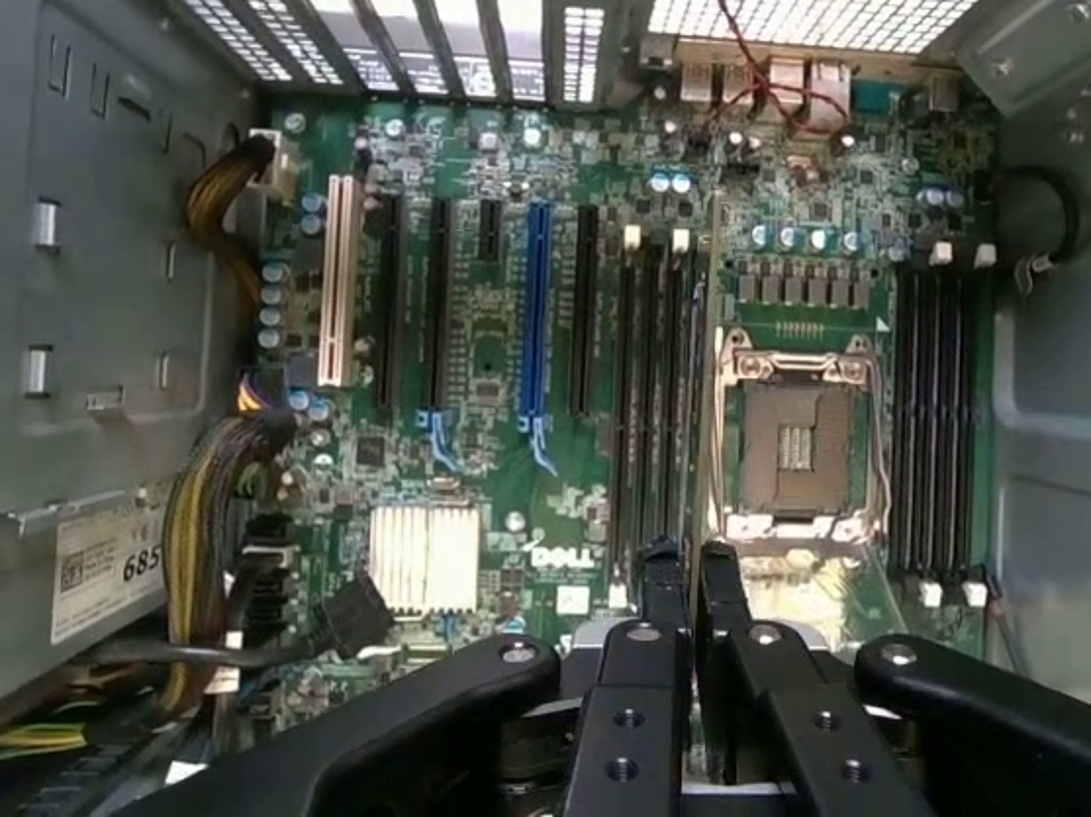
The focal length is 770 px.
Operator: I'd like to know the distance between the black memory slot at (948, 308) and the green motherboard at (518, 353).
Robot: 0.193 metres.
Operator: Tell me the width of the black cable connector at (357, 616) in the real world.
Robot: 0.024 metres.
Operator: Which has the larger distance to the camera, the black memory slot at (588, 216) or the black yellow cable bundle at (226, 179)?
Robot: The black memory slot.
